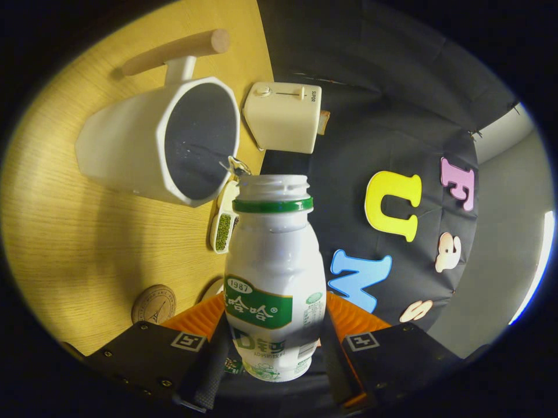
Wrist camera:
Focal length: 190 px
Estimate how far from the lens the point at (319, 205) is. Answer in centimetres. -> about 79.4 centimetres
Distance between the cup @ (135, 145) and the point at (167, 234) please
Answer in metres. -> about 0.214 metres
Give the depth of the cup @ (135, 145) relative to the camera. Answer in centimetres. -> about 6.4 centimetres
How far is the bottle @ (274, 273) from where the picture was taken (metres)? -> about 0.081 metres
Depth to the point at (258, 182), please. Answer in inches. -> about 3.4 inches
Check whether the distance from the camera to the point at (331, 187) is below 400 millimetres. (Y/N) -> N
